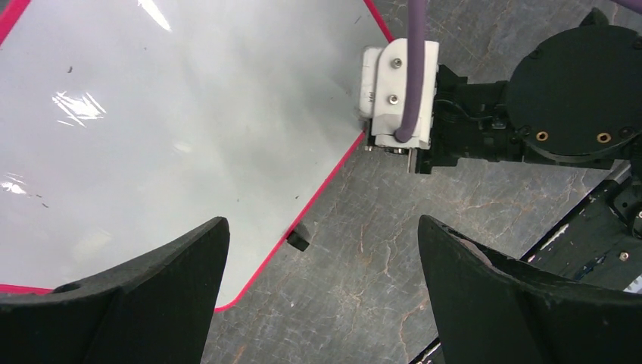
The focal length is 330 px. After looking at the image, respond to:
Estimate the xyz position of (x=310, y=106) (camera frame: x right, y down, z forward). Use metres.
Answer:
(-0.016, -0.075, 0.320)

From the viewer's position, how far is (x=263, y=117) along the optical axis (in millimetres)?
312

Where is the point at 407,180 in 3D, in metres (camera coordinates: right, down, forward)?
(0.099, -0.003, 0.396)

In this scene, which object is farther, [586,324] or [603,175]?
[603,175]

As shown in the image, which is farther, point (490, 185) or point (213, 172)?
point (490, 185)

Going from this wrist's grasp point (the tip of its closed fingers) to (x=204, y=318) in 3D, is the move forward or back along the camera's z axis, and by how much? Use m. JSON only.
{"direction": "back", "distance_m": 0.030}

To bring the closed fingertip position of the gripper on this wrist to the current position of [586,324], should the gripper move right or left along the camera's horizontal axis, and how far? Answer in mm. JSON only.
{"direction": "right", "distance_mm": 45}

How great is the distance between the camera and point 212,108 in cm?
29.6

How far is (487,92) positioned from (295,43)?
16.7 centimetres

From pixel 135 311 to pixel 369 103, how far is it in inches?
5.96

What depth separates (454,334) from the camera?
10.7 cm

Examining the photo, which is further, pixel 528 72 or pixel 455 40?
pixel 455 40

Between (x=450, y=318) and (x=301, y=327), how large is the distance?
13.16 inches

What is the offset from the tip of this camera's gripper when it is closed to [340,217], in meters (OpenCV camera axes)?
(0.019, 0.023, 0.249)

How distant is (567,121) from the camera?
145mm

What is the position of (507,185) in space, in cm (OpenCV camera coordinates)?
(22.3, 0.3, 39.9)

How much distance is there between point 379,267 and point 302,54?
261 millimetres

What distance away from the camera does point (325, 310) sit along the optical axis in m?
0.407

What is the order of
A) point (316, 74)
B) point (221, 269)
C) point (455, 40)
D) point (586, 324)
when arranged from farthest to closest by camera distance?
point (455, 40), point (316, 74), point (221, 269), point (586, 324)

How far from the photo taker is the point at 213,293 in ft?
0.418

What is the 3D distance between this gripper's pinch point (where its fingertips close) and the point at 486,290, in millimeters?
78

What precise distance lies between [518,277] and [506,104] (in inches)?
4.22

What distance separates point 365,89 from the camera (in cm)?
18.6

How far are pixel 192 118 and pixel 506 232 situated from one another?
1.246 ft

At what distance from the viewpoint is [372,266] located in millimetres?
404

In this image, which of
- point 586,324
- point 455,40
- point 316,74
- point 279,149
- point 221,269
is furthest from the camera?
point 455,40

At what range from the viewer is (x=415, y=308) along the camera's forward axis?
40.9cm
